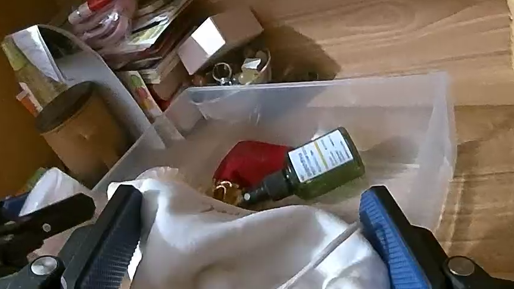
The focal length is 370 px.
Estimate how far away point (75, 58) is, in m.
0.406
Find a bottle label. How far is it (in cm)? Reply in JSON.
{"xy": [323, 154], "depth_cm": 26.0}
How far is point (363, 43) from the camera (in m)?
0.386
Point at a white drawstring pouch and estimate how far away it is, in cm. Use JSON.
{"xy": [230, 285], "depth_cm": 8.8}
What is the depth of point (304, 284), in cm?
8.7
